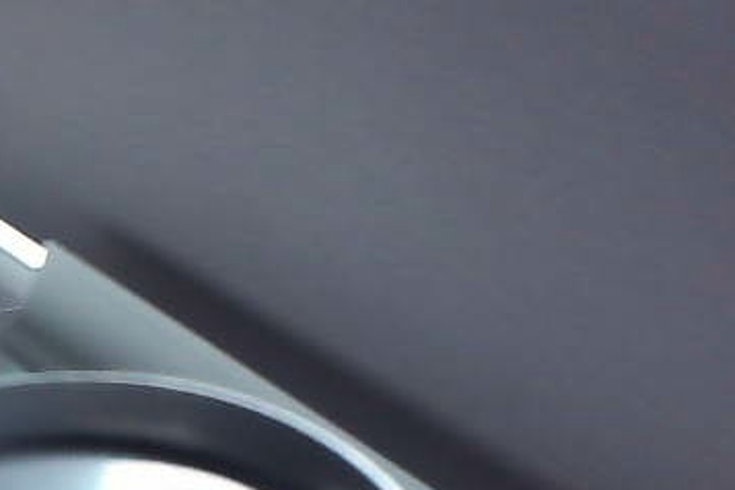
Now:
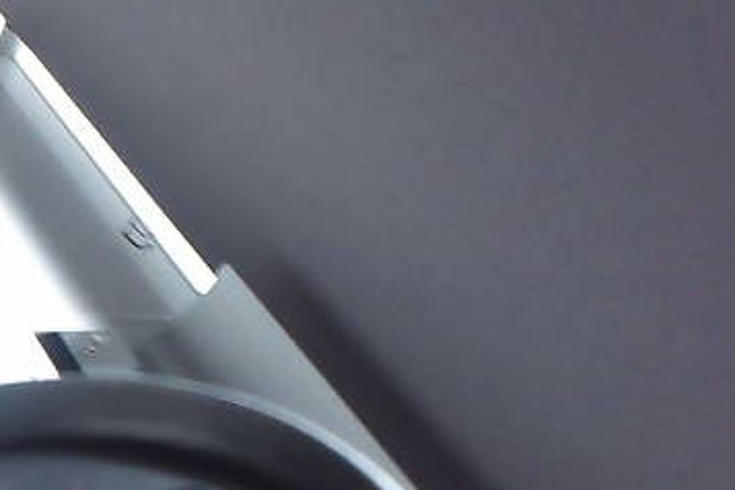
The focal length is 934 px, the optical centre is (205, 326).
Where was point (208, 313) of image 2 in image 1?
[49, 288]
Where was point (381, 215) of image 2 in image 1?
[162, 147]
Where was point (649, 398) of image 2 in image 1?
[413, 221]
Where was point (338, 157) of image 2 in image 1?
[112, 109]
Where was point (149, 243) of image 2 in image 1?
out of view
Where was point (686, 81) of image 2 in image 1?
out of view
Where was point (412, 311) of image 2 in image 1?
[214, 222]
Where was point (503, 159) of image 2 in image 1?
[237, 60]
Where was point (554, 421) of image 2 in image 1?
[351, 271]
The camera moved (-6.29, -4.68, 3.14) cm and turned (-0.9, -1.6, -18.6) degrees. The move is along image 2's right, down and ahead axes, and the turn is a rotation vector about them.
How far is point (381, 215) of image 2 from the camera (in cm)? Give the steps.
In image 1: (162, 147)
Lens distortion: small
Corrected for the turn = (162, 147) rotated by (0.9, 1.6, 18.6) degrees = (249, 132)
Disparity in x = 249 − 381 = -132 px
Pixels from centre = 249 − 205 = 44 px
Depth = (focal length × move right − pixels from centre × move ahead) / disparity = (934 × (-6.29) − 44 × 3.14) / (-132) = (-5874.86 − 138.16) / (-132) = -6013.02 / (-132) = 45.6 cm
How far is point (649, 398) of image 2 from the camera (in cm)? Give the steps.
In image 1: (413, 221)
Lens distortion: small
Corrected for the turn = (413, 221) rotated by (0.9, 1.6, 18.6) degrees = (466, 282)
Disparity in x = 466 − 649 = -183 px
Pixels from centre = 466 − 205 = 261 px
Depth = (focal length × move right − pixels from centre × move ahead) / disparity = (934 × (-6.29) − 261 × 3.14) / (-183) = (-5874.86 − 819.54) / (-183) = -6694.4 / (-183) = 36.6 cm
